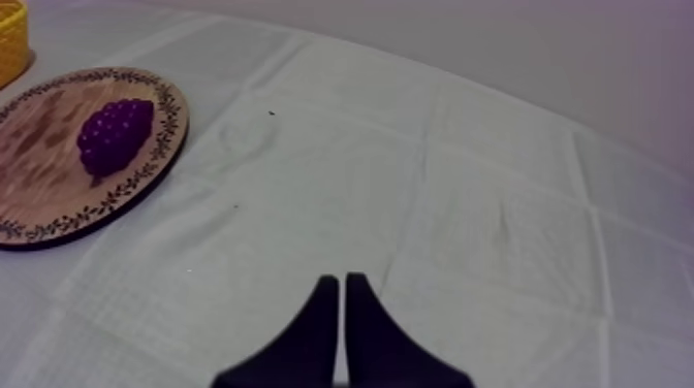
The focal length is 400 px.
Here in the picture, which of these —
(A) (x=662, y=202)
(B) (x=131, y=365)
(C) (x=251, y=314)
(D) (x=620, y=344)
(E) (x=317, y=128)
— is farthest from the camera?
(A) (x=662, y=202)

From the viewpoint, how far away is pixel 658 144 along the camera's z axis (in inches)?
22.08

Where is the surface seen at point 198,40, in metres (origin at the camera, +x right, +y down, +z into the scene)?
(-0.228, -0.221, 0.510)

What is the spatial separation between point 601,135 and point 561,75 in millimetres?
126

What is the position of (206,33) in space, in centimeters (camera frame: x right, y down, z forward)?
(-22.5, -23.9, 52.7)

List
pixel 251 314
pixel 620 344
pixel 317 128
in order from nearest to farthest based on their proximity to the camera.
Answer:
pixel 251 314 < pixel 620 344 < pixel 317 128

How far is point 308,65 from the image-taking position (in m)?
0.511

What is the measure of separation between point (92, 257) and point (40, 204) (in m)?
0.083

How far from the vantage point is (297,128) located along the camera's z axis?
1.368ft

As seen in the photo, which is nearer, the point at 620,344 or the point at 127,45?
the point at 620,344

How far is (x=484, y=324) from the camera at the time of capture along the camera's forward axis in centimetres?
30.1

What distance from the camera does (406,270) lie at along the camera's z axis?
32.3 cm

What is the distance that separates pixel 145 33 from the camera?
0.507m

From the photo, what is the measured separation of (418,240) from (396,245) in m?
0.023

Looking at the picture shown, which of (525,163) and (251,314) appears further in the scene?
(525,163)

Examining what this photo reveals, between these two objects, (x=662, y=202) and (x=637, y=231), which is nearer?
(x=637, y=231)

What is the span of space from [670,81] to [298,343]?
71.7 cm

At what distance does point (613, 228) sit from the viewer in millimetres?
421

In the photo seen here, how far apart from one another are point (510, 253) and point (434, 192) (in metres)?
0.096

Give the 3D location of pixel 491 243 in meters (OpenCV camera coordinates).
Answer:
(0.125, 0.045, 0.364)

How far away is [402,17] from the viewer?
545 mm

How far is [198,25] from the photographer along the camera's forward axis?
54.3 centimetres

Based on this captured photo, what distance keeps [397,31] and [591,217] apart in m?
0.375
